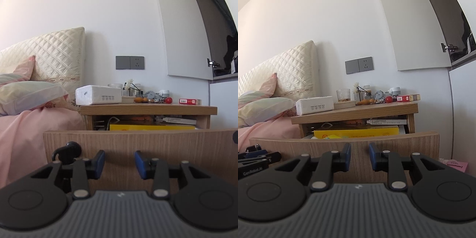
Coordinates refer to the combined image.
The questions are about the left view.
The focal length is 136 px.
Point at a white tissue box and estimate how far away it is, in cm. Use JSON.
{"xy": [98, 94], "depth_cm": 38.4}
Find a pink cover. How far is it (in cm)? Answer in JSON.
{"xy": [13, 137], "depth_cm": 18.4}
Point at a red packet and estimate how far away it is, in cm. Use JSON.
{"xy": [190, 101], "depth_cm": 47.6}
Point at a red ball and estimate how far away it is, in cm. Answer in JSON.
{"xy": [169, 100], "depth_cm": 55.8}
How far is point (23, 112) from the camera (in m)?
0.272
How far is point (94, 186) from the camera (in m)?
0.163
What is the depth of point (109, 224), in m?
0.040
